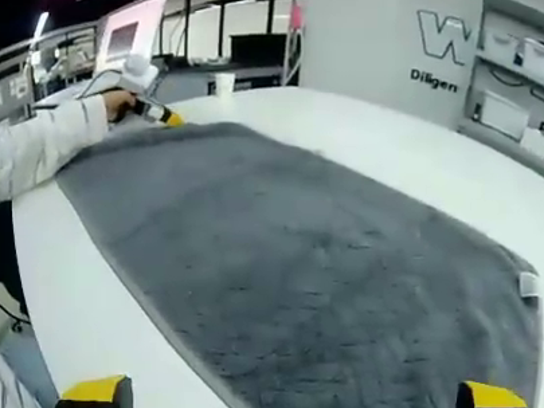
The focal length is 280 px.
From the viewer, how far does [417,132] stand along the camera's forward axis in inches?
29.00

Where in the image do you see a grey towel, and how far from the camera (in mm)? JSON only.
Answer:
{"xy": [310, 283], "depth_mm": 212}

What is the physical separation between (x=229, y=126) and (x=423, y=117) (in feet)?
8.10

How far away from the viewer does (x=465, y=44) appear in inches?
71.55

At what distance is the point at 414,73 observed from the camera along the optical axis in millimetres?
2267

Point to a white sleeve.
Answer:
(2, 156)

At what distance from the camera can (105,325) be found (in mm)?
169

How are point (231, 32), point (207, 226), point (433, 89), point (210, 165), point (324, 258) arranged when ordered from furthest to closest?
point (231, 32) > point (433, 89) > point (210, 165) > point (207, 226) > point (324, 258)

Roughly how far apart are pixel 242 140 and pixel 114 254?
322 mm

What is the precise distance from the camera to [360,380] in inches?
5.53

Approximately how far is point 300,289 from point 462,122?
7.275 ft

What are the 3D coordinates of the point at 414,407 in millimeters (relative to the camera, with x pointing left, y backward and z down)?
(-86, -121, 118)

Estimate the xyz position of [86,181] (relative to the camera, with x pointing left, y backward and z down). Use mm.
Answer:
(282, -367, -46)

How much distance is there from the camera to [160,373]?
0.14 meters

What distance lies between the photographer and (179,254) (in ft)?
0.78

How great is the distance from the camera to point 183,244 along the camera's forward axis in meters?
0.25

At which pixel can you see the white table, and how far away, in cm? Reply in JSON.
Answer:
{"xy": [418, 156], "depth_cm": 53.0}

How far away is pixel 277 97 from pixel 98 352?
96.1 cm

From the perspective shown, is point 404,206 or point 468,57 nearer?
point 404,206
